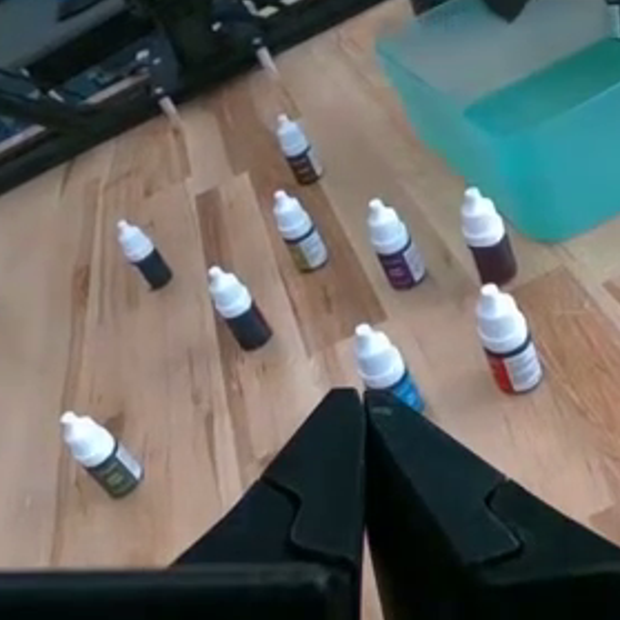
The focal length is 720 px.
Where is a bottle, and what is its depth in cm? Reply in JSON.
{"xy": [294, 223], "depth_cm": 39.5}
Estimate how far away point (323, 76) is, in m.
0.63
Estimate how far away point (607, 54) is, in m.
0.46
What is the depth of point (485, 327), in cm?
27.4
